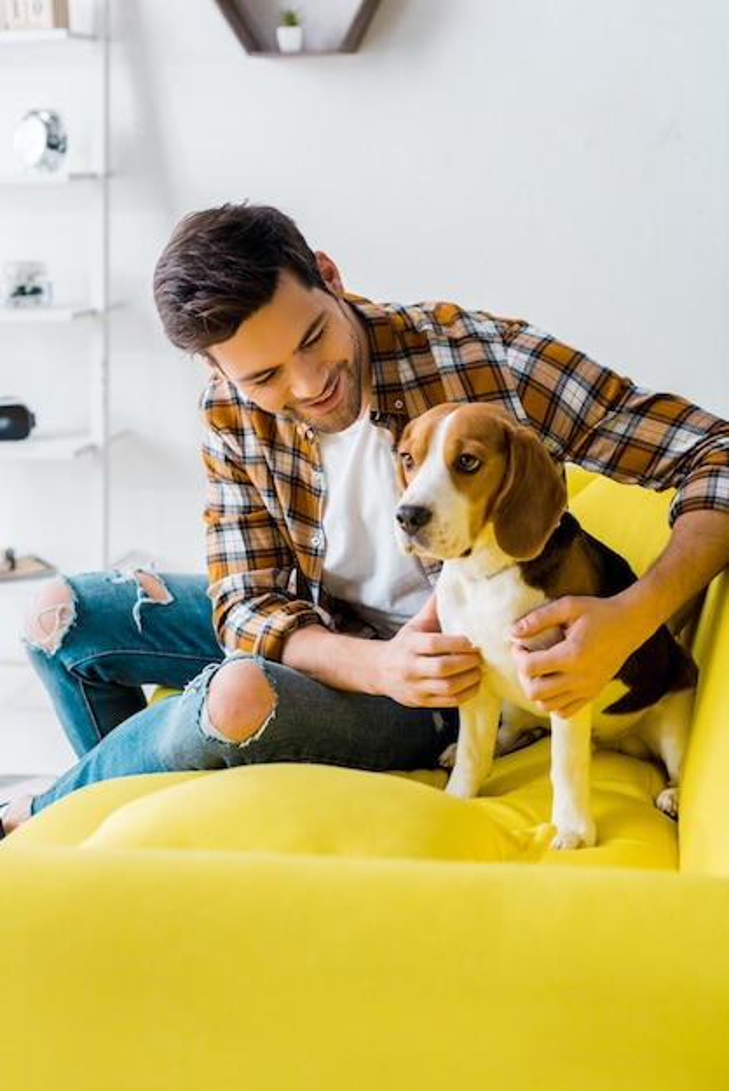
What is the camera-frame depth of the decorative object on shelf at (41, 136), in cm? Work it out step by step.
Edges: (41, 109), (41, 171)
Actual size parallel to the image plane ≈ 14.5 cm
Apparent size = 171 - 109 = 62 px
Focal length ≈ 1350 px
Depth = focal length * actual size / apparent size = 1350 * 14.5 / 62 = 315.7 cm
